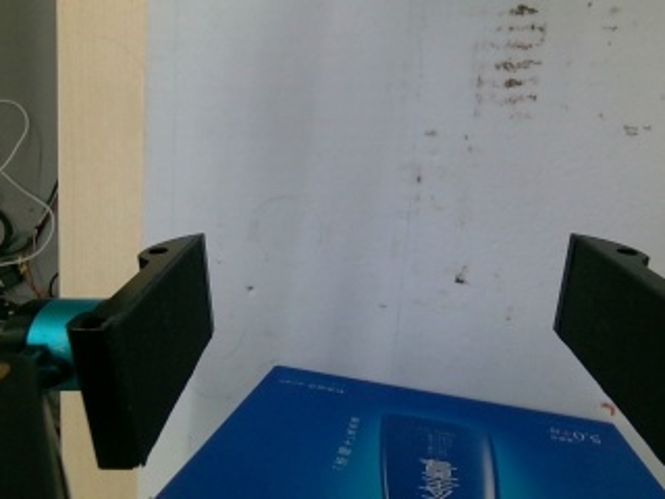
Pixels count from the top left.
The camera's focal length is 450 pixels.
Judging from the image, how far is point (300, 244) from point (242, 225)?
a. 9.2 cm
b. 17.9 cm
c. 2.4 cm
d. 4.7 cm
d
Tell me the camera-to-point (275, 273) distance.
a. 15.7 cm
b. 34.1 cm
b
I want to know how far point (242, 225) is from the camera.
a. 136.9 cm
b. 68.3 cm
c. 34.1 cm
c
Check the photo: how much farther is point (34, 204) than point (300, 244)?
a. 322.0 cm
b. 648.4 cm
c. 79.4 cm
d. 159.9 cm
c
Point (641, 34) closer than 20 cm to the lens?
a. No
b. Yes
a
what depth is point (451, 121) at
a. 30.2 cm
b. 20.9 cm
a
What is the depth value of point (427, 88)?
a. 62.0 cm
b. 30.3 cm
b
